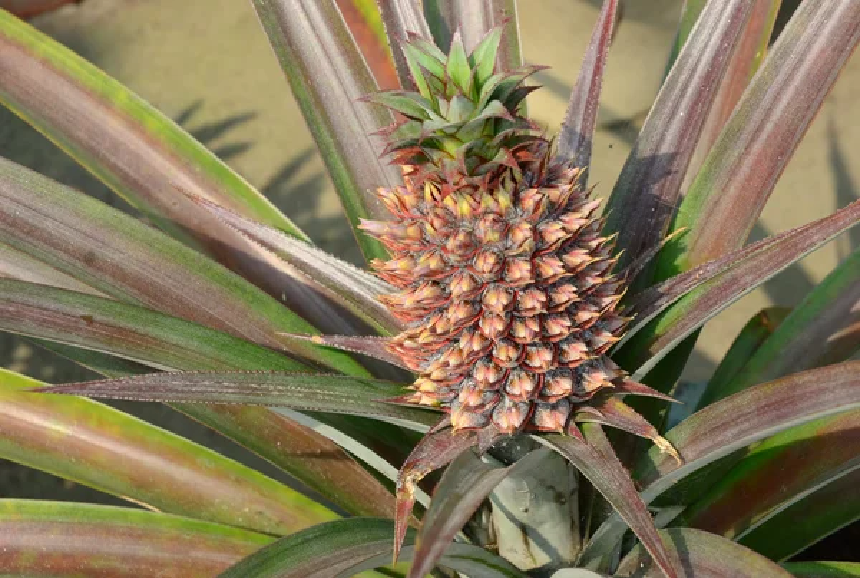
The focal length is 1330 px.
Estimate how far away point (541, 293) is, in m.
0.522
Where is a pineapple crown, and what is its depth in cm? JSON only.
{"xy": [459, 111], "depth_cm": 49.9}
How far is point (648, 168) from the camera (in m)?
0.604
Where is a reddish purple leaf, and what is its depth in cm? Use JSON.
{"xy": [317, 268], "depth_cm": 58.8}
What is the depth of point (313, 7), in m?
0.634
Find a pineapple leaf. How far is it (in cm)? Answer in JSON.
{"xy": [260, 392], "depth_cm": 50.2}
